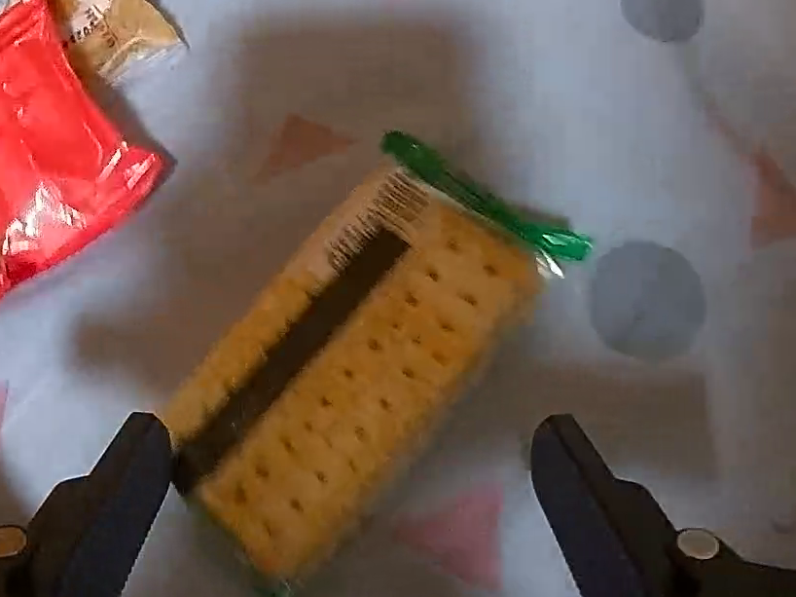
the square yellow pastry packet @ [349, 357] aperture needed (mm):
48
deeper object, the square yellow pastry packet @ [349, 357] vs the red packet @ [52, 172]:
red packet
